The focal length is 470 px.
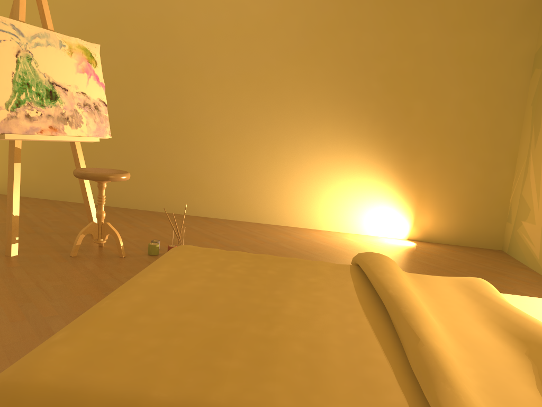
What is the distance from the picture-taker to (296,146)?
14.9ft

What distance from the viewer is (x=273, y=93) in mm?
4495

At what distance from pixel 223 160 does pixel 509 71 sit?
9.08 feet

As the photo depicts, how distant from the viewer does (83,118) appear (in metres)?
3.41

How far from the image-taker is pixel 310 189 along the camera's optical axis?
15.0ft

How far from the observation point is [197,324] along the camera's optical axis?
1.11 m

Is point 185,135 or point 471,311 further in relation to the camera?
point 185,135

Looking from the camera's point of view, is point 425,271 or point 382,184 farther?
point 382,184

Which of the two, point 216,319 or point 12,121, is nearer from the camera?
point 216,319

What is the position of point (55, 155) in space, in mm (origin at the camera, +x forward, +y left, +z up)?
(4820, 2215, 497)

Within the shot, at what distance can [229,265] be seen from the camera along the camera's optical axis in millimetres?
1618

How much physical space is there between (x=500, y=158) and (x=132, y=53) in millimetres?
3641

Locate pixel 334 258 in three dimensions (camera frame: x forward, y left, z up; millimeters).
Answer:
(3550, -482, -418)

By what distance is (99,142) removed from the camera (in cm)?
475

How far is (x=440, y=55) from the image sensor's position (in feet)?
14.1

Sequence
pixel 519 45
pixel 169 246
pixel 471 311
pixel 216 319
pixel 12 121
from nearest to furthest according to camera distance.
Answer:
pixel 216 319 → pixel 471 311 → pixel 12 121 → pixel 169 246 → pixel 519 45

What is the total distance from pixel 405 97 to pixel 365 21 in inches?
31.1

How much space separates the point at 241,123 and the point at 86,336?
3729 mm

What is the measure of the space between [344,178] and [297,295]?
3.25 m

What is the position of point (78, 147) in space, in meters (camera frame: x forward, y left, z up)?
(3.42, 1.41, 0.41)

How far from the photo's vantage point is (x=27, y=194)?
491 cm

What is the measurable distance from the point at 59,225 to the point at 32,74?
4.21ft

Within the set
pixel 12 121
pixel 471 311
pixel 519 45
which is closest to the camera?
pixel 471 311
